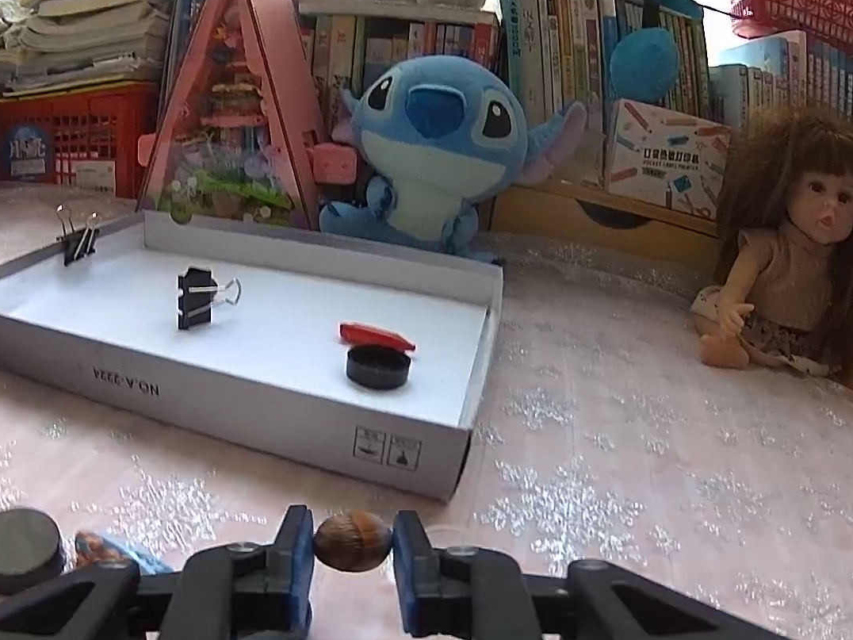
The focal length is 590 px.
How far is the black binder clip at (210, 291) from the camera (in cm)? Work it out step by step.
True size ≈ 3.1 cm
Edges: (210, 270), (210, 321)
Size in the image = 321 − 270 = 51 px
Distance = focal length × true size / size in the image = 590 × 3.1 / 51 = 35.9 cm
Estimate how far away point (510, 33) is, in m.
0.509
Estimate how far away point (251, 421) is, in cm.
24.3
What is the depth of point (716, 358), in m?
0.391
